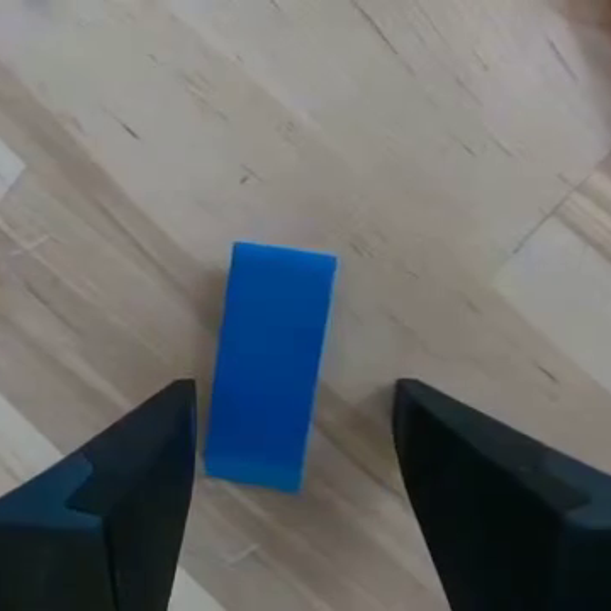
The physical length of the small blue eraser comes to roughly 0.046 m.
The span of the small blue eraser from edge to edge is 0.019 m.
